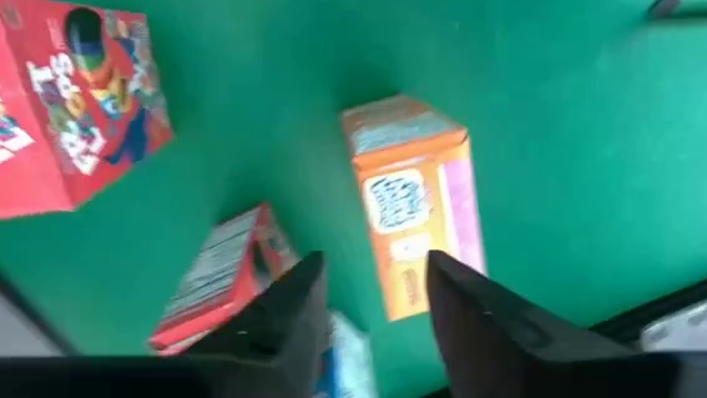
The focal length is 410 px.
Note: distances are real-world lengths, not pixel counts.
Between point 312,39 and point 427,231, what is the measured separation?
151mm

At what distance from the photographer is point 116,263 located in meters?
0.284

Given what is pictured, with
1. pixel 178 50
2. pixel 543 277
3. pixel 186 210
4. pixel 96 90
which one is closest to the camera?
pixel 96 90

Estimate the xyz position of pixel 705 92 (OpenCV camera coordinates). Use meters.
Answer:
(0.228, -0.069, 0.265)

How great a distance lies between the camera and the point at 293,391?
0.216ft

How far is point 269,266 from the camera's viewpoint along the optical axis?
0.755 ft

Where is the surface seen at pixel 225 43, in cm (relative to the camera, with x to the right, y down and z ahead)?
(-7.7, -9.3, 24.2)

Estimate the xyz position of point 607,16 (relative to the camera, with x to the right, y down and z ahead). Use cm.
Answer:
(15.4, -11.0, 24.8)

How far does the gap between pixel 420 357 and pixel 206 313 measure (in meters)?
0.208

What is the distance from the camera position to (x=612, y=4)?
246 mm

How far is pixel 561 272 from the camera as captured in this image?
0.303 metres

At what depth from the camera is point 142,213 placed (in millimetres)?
273

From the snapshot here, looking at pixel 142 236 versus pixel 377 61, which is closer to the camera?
pixel 377 61

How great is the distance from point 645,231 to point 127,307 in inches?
15.10

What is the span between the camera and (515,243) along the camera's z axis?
0.964 feet

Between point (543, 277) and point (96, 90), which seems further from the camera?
point (543, 277)

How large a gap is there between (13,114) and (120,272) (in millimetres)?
184

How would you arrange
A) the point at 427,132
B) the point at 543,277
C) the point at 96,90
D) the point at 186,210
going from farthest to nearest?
1. the point at 543,277
2. the point at 186,210
3. the point at 96,90
4. the point at 427,132

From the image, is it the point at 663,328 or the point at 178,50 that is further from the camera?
the point at 663,328

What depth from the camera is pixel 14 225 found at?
27.1cm

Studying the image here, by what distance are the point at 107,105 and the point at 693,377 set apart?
8.13 inches

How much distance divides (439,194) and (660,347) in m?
0.285

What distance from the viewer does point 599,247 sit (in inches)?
11.73
